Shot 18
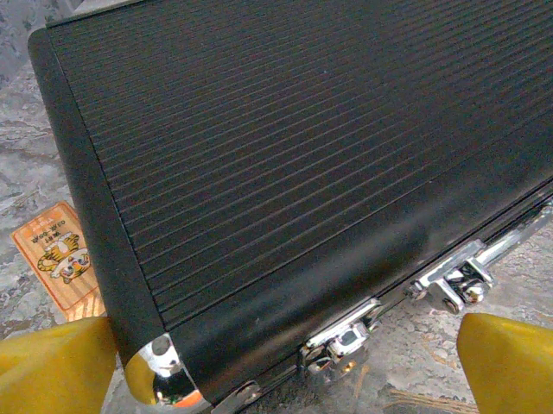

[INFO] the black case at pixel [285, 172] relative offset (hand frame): 0.0 centimeters to the left, then 3.7 centimeters up, then 2.7 centimeters forward
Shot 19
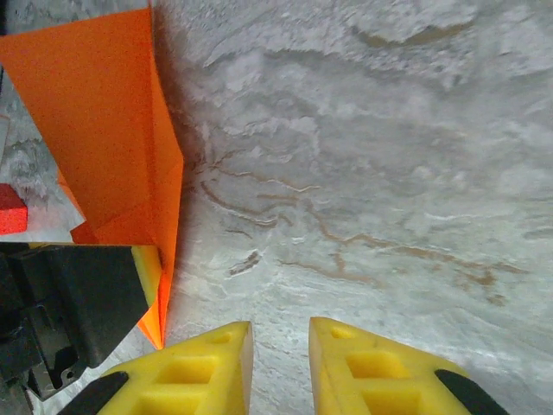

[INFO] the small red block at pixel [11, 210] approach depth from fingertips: 23.2 centimeters
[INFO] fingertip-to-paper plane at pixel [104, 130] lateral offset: 9.9 centimeters to the left
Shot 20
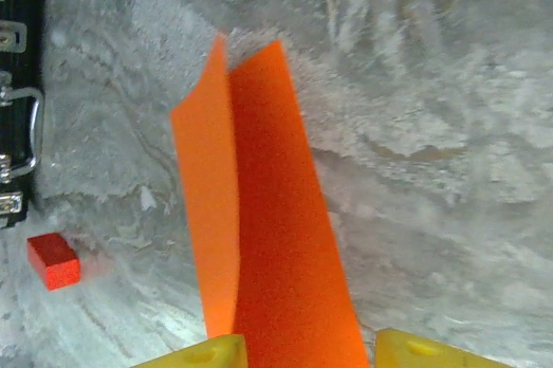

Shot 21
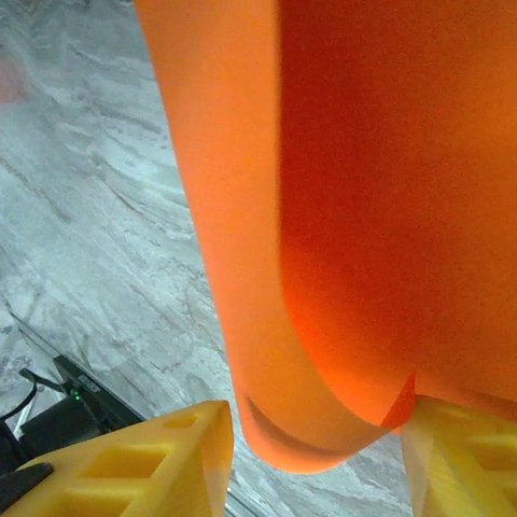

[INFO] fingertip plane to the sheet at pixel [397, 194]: 1.2 centimeters
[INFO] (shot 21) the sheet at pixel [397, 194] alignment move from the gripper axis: 1.6 centimeters to the right, then 4.8 centimeters up
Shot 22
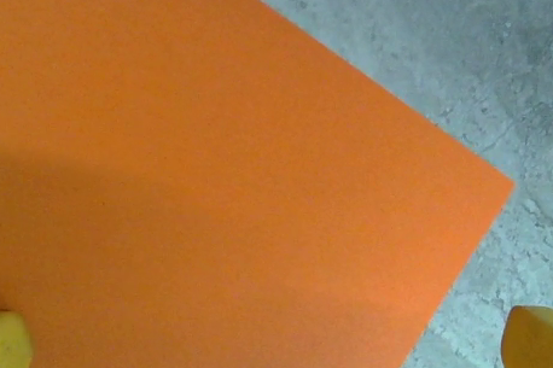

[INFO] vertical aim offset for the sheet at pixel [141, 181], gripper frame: 2.8 centimeters up
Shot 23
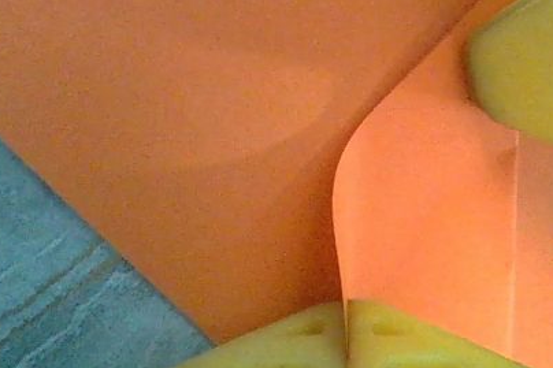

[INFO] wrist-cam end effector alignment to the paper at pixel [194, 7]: 2.3 centimeters to the left, then 5.3 centimeters up
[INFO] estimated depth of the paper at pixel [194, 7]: 8.2 centimeters
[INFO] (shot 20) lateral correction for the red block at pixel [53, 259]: left
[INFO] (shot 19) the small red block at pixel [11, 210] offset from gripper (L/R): 26.7 centimeters to the left
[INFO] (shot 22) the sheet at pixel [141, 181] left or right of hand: left
